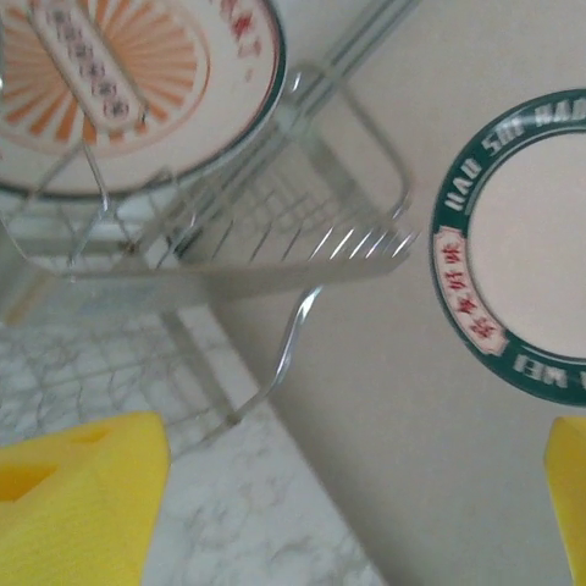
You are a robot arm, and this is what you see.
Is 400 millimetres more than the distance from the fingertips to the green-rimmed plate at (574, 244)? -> Yes.
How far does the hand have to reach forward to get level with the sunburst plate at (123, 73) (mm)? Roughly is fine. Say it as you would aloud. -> One hundred ninety-one millimetres.
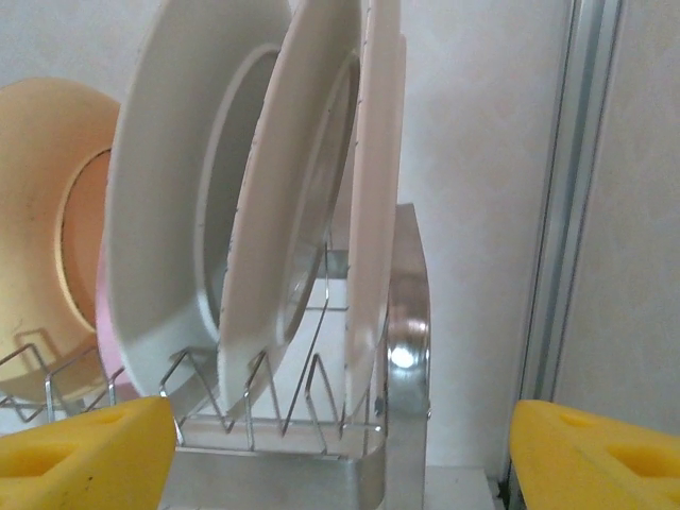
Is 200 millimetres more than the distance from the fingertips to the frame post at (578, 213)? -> No.
